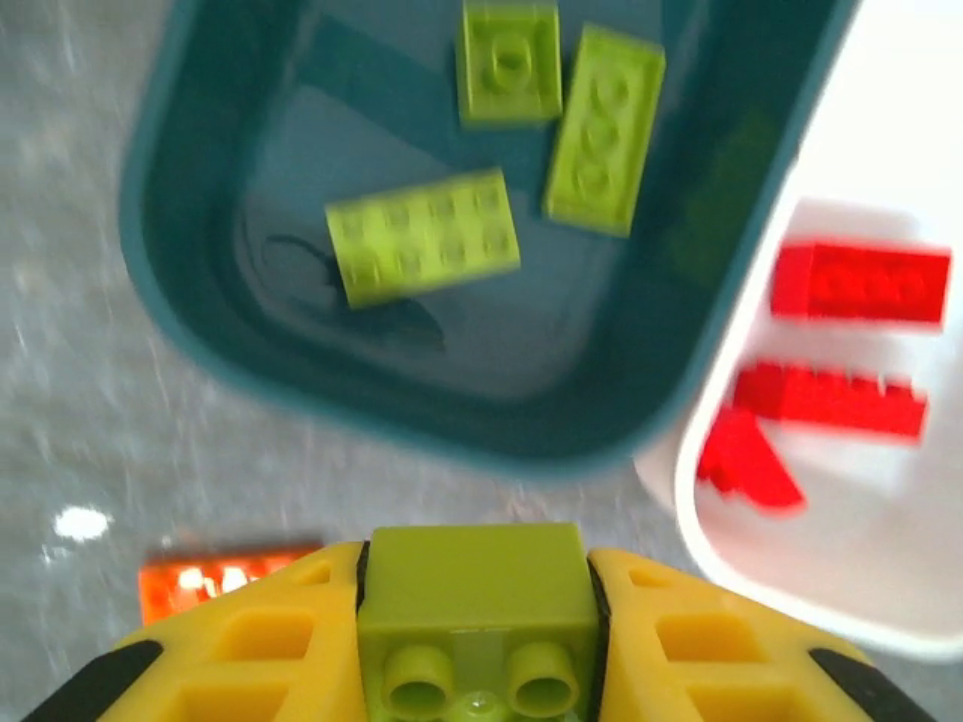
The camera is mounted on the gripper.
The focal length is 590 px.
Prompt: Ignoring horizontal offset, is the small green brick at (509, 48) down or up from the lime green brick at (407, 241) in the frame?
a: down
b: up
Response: b

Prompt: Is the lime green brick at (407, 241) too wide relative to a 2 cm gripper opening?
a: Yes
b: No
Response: a

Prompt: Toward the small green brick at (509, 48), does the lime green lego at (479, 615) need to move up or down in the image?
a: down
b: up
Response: b

